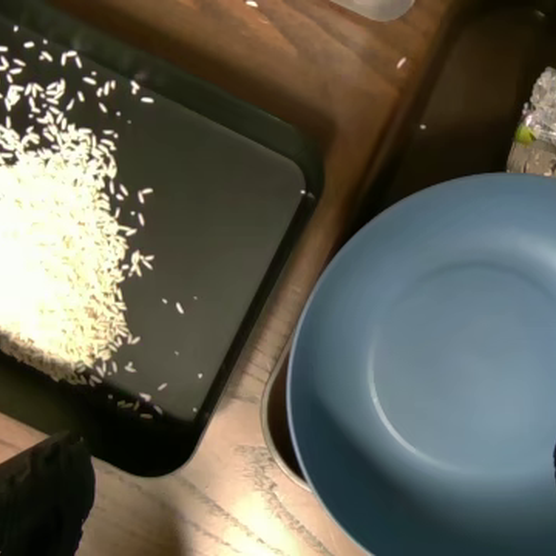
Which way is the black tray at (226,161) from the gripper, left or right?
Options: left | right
left
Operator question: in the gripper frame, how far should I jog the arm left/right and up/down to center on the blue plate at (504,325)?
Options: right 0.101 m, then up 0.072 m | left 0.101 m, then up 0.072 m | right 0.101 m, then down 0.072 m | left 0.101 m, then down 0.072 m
right 0.101 m, then down 0.072 m
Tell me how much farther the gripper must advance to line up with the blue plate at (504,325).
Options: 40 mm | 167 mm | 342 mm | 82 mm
167 mm
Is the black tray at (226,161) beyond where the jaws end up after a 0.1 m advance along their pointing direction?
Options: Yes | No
Yes
